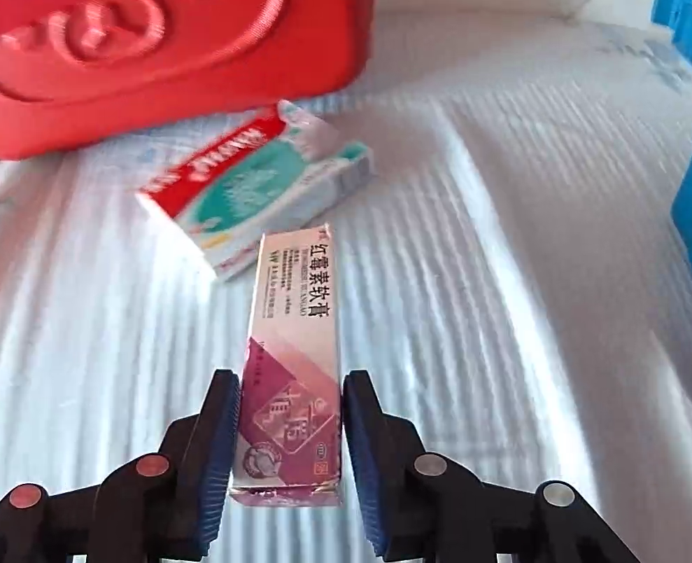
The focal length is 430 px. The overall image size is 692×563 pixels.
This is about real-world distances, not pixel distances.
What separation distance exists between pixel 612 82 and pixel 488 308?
272 mm

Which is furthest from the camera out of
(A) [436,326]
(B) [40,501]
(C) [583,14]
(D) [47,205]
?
(C) [583,14]

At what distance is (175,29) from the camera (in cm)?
18.5

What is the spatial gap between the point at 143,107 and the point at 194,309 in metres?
0.133

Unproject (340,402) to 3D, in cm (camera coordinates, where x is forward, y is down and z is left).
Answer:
(10.7, 3.1, 0.1)

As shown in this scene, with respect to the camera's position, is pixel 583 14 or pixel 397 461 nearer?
pixel 397 461

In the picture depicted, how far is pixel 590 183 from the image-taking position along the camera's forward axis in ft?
0.733

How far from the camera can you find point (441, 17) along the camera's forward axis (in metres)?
0.347

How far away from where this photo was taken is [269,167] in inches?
8.15

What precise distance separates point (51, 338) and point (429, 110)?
25.6 centimetres

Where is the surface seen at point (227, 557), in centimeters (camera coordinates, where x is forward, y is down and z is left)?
(12.8, 10.0, 3.9)

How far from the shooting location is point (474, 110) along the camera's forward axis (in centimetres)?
25.9

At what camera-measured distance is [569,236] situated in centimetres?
20.2

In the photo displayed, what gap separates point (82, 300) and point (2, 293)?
6.4cm

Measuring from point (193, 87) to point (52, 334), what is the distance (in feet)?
0.513

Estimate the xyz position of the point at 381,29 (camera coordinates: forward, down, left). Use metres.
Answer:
(0.330, -0.218, -0.037)

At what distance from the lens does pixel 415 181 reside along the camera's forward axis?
0.730 feet

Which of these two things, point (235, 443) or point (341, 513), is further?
point (341, 513)

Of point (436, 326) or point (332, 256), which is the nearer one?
point (332, 256)

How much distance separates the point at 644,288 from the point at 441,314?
114 millimetres

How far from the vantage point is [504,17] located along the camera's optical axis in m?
0.355

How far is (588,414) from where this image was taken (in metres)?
0.150

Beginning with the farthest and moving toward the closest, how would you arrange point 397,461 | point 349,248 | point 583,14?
point 583,14 > point 349,248 > point 397,461
